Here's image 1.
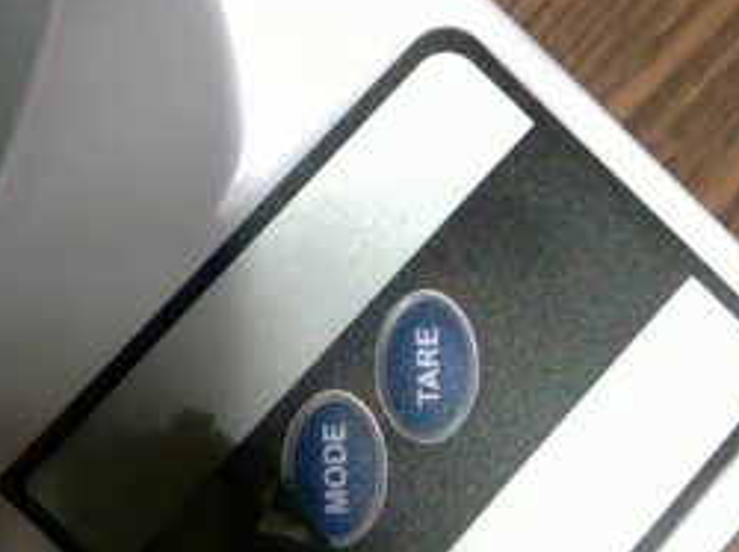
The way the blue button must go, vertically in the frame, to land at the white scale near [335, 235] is up.
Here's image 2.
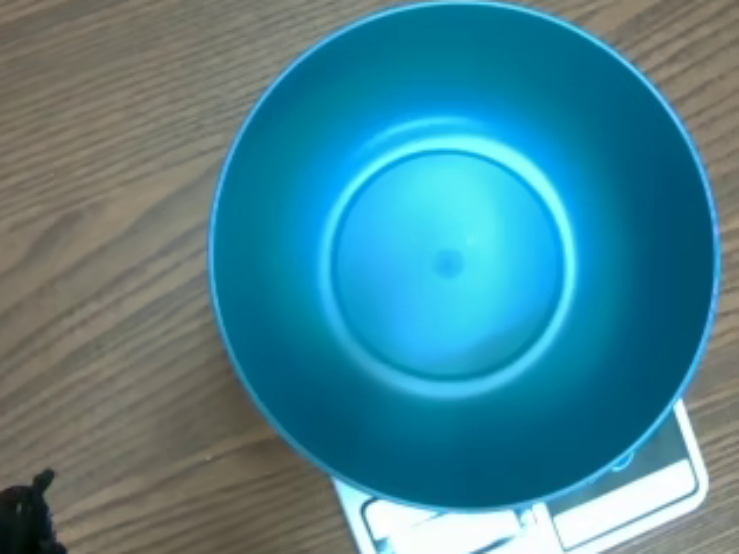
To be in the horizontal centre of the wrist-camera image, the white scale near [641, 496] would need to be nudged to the left.
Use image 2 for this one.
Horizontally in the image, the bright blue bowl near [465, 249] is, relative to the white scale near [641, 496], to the left.
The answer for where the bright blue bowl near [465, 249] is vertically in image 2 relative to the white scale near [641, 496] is up.
